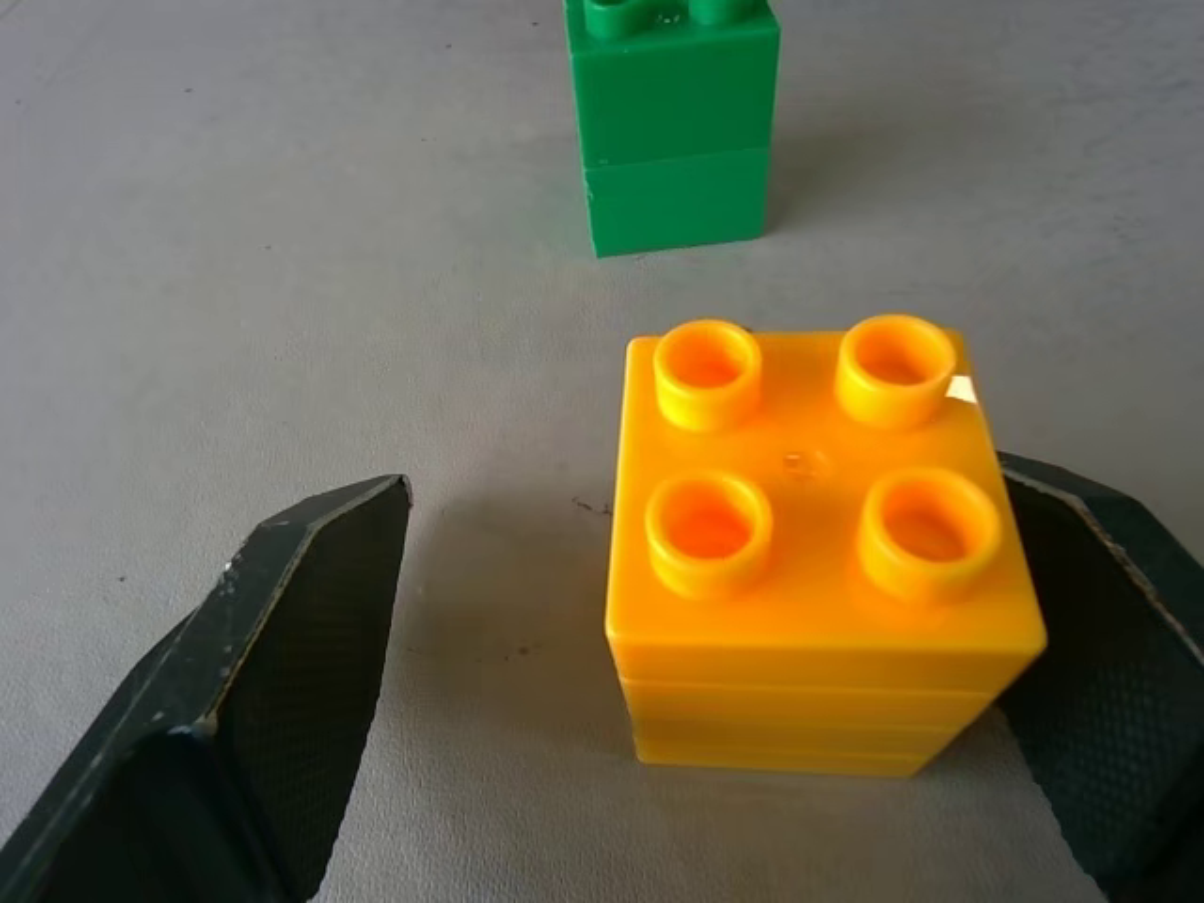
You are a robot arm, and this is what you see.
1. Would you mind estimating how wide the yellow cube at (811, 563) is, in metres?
0.035
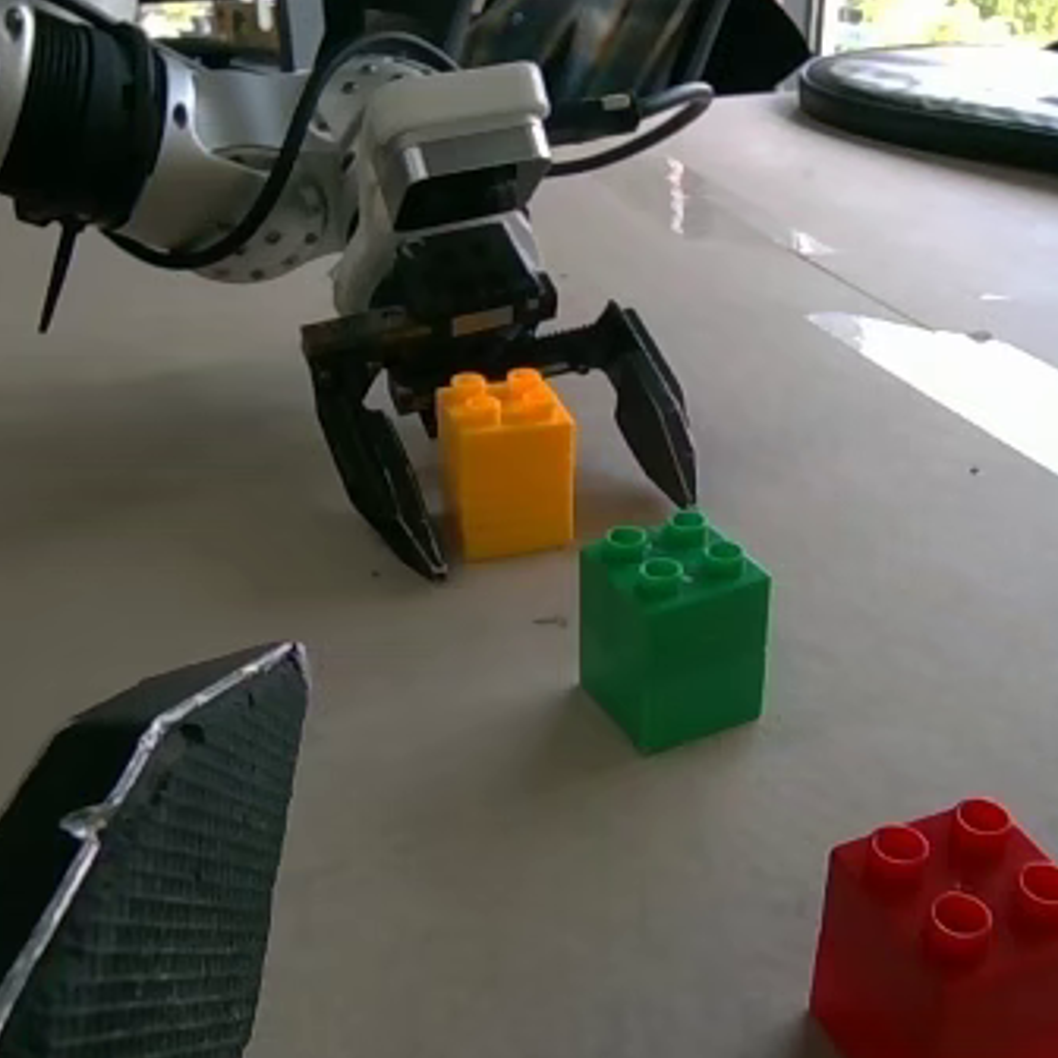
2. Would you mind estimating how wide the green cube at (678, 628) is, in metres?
0.043
